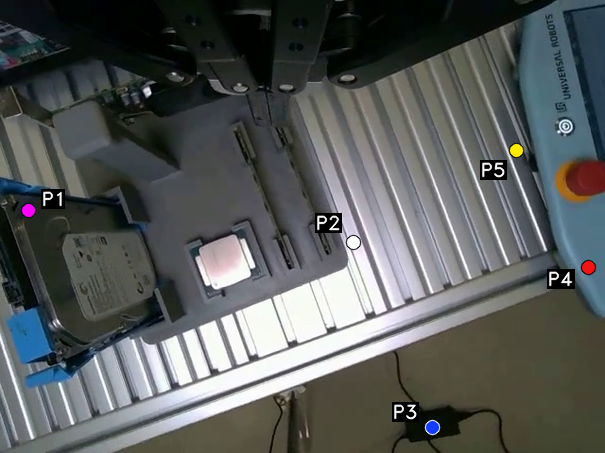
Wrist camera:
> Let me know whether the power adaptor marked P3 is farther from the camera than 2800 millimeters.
Nope.
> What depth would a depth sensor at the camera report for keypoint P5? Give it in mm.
363
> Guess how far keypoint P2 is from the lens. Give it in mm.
358
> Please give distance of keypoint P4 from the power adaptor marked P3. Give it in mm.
1055
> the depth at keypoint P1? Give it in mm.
216
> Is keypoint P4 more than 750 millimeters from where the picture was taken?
Nope.
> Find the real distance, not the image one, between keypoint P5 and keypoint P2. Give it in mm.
186
